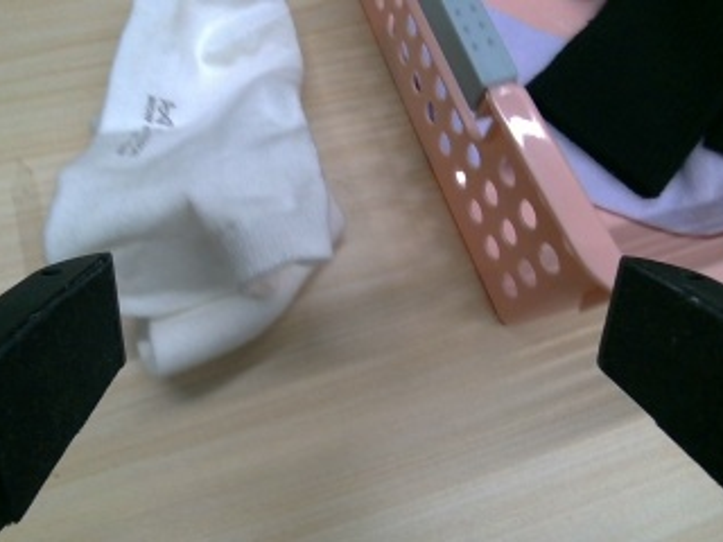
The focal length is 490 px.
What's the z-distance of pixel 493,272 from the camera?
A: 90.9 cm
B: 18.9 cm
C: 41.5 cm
B
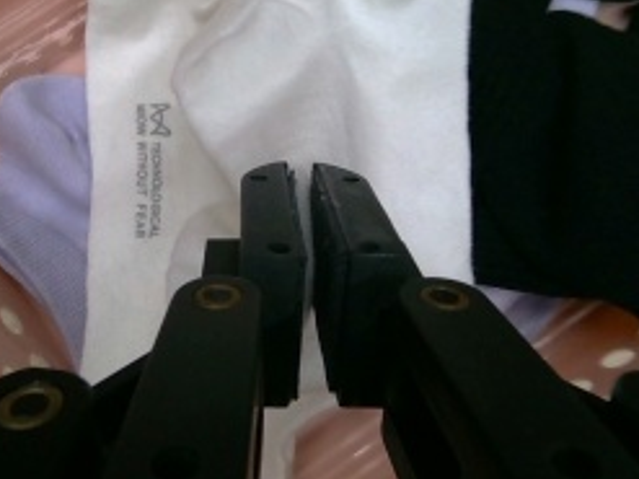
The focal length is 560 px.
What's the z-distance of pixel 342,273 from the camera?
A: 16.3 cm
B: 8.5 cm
B
